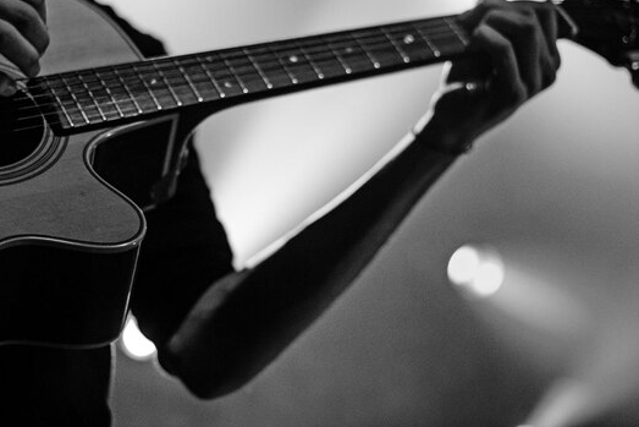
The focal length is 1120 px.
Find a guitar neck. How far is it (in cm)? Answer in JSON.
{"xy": [244, 71], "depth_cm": 84.8}
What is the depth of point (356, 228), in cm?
87.2
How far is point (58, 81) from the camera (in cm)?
81.5
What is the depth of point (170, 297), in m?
0.893
